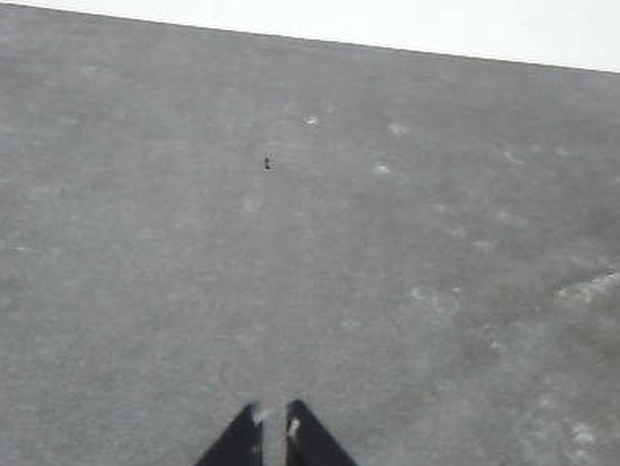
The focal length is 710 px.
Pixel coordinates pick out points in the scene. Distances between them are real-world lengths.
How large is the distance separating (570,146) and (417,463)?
0.359 metres

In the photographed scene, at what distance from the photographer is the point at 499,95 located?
0.633m

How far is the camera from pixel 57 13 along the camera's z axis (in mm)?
693

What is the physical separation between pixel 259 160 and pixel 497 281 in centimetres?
17.5

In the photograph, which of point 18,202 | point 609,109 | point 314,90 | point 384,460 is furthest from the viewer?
point 609,109

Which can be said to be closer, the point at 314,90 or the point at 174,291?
the point at 174,291

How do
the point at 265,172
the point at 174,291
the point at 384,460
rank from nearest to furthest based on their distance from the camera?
the point at 384,460
the point at 174,291
the point at 265,172

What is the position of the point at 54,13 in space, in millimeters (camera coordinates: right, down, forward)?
(-248, -213, 692)

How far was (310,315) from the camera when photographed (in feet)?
1.113

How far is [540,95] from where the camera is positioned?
0.645 metres

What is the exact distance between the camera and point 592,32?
713 mm

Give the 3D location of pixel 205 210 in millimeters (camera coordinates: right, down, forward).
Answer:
(-60, -13, 410)

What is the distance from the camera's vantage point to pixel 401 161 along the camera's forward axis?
496mm

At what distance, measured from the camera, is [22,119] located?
18.97 inches

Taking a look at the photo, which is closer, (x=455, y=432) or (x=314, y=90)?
(x=455, y=432)

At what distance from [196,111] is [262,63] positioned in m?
0.130

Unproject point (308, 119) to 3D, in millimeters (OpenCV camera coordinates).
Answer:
(-1, -86, 542)

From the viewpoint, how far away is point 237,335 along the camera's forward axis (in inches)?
12.61

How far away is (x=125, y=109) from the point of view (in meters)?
0.517

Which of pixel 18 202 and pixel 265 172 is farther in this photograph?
pixel 265 172

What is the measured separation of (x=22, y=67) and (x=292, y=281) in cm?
33.8

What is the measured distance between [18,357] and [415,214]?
0.243 m

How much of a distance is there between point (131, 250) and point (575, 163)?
1.083 ft
